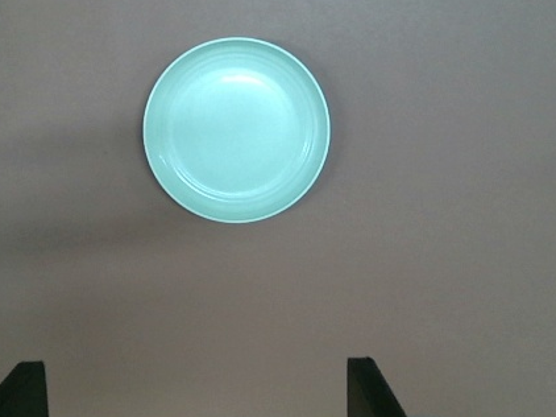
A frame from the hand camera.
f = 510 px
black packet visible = 0
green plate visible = 1
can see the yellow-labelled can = 0
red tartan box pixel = red tartan box not found
